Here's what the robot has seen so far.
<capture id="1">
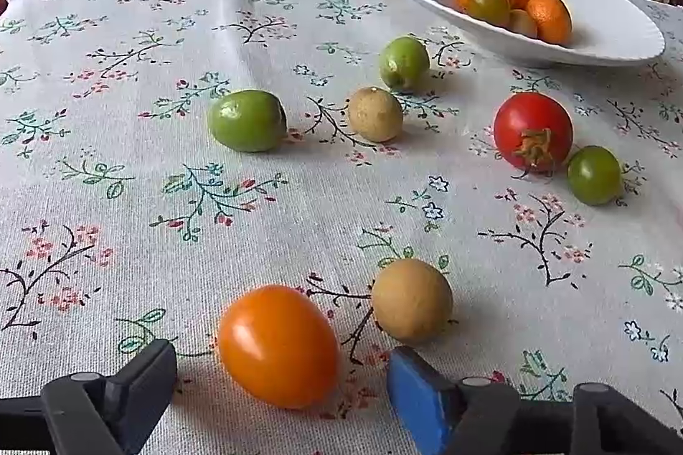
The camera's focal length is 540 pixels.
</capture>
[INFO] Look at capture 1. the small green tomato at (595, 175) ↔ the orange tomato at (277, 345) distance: 165 mm
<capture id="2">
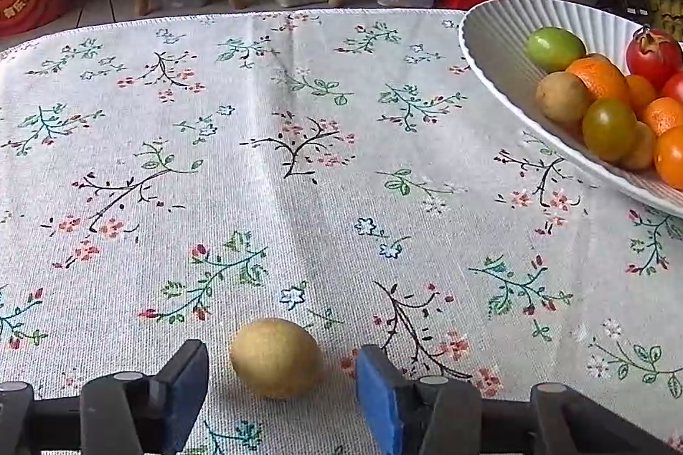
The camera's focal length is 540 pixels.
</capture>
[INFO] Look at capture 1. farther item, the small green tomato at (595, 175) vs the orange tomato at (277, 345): The small green tomato
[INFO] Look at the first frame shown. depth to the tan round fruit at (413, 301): 156 mm
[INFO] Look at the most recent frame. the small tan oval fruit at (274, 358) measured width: 28 mm
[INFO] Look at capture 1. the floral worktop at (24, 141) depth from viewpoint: 240 mm
